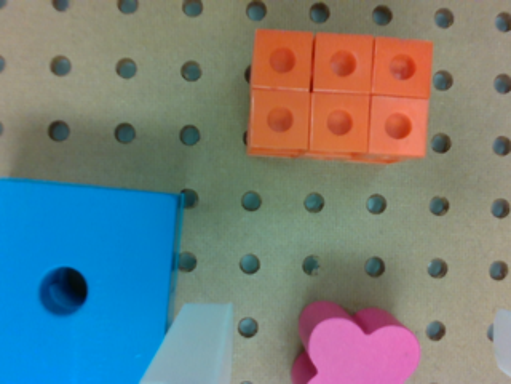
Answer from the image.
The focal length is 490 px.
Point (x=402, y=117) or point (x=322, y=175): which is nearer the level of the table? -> point (x=322, y=175)
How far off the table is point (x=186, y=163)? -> approx. 0.000 m
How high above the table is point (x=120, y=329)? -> approx. 0.030 m
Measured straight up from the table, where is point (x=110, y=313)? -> approx. 0.030 m
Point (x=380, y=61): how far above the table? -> approx. 0.038 m
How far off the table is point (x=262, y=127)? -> approx. 0.038 m
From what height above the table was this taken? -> approx. 0.191 m
